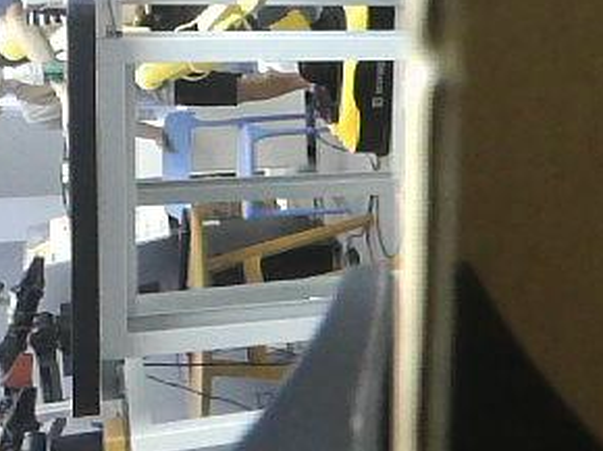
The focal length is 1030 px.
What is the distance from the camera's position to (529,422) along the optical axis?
0.276ft

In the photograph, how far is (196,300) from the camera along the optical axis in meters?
2.29

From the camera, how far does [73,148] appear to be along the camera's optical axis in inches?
73.28

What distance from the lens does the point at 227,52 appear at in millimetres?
1930

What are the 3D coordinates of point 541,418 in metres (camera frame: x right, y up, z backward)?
(0.019, -0.015, -0.085)

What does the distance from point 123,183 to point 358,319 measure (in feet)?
6.13

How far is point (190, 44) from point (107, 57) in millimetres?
151

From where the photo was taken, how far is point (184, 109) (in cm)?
463.5

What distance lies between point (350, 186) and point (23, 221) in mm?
3070

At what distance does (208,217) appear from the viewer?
3853 millimetres

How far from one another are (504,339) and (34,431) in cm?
212.5

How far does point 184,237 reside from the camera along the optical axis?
3789 mm

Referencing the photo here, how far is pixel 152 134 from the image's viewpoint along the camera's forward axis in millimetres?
4669

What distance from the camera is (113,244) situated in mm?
1957

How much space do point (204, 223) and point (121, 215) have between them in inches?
72.73

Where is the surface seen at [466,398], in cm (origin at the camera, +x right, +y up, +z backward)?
(1.4, -1.4, -8.8)

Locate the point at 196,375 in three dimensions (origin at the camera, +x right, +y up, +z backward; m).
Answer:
(-0.343, -0.489, -3.616)

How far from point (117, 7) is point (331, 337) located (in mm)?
1914
